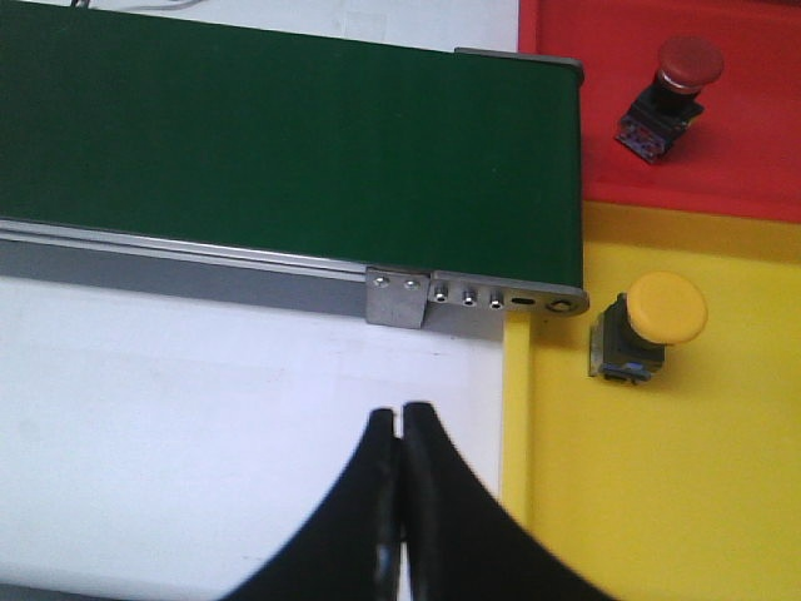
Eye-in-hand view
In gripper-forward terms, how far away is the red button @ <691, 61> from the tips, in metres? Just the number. 0.294
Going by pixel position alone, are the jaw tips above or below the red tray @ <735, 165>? Below.
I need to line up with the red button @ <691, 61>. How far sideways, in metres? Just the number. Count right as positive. 0.169
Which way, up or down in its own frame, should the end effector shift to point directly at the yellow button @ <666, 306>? down
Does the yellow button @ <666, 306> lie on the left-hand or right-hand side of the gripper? right
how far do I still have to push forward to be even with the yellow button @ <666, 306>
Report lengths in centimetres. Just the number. 17.9
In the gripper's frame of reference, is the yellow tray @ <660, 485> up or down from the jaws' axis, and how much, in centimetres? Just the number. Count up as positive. -14.6
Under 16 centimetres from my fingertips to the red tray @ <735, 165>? No.
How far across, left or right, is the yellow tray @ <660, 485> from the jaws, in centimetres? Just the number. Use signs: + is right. 13.7
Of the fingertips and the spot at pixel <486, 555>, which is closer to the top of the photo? The fingertips.
